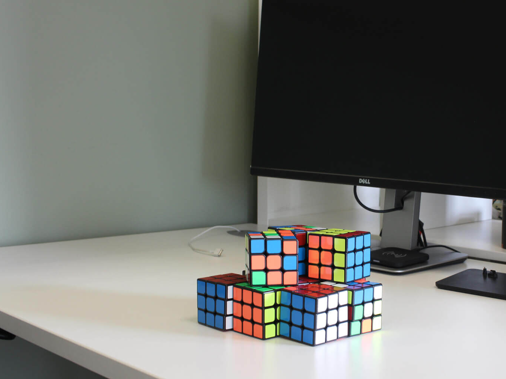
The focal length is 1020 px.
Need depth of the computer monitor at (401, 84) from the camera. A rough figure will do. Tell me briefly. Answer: About 1.6 metres from the camera.
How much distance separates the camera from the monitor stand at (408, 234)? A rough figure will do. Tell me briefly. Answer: About 1.7 metres from the camera.
